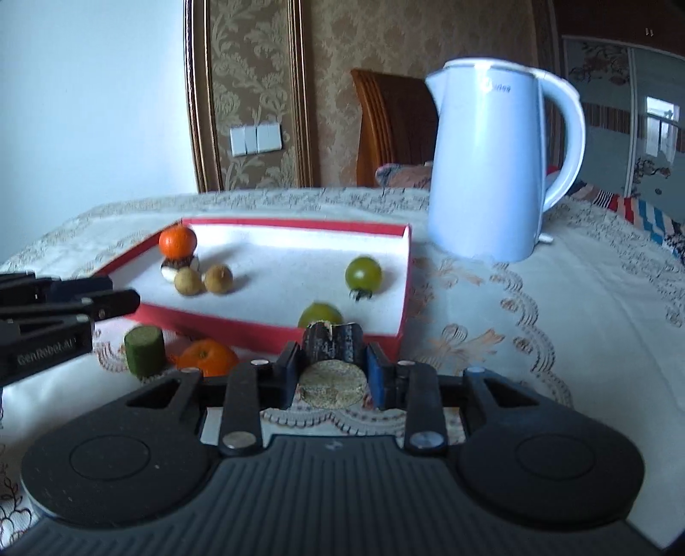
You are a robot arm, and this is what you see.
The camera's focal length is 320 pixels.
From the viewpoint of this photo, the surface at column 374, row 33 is one hundred ten centimetres away.
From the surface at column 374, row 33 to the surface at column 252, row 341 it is one hundred forty-one centimetres.
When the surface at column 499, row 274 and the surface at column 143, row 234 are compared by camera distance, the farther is the surface at column 143, row 234.
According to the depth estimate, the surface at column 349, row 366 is twelve centimetres from the camera.
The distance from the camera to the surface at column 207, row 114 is eighty-seven centimetres.
